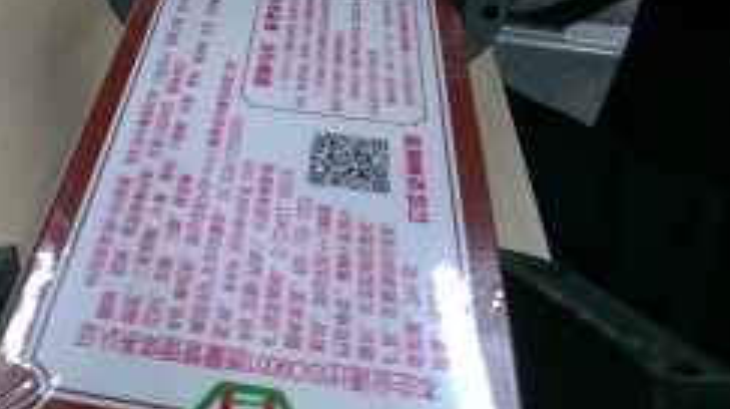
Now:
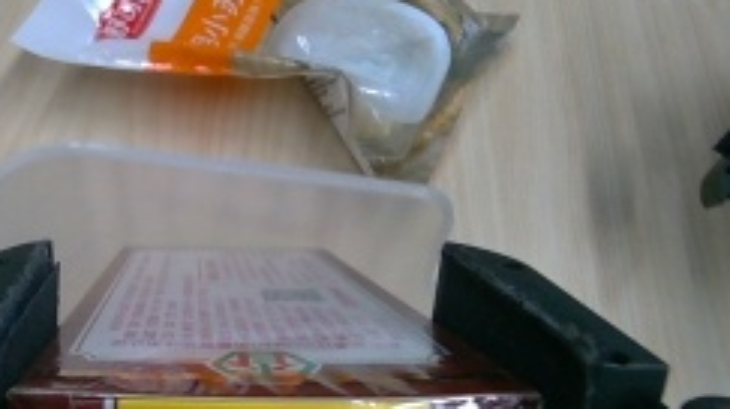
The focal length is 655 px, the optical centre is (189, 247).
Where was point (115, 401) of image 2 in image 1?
moved
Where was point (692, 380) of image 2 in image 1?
hidden
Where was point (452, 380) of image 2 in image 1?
on the gripper
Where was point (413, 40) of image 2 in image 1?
out of view
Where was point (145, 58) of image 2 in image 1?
out of view
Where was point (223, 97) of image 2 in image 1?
out of view
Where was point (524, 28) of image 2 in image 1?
out of view
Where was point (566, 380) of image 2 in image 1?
on the gripper
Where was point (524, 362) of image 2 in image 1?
on the gripper
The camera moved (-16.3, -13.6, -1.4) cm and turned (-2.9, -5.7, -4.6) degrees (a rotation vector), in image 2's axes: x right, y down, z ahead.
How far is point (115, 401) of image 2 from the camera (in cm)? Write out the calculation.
Same point in image 1: it moved, so can't triangulate
Estimated depth ≈ 6.7 cm
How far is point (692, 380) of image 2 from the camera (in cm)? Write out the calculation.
Same point in image 1: hidden, so can't triangulate
Estimated depth ≈ 24.3 cm
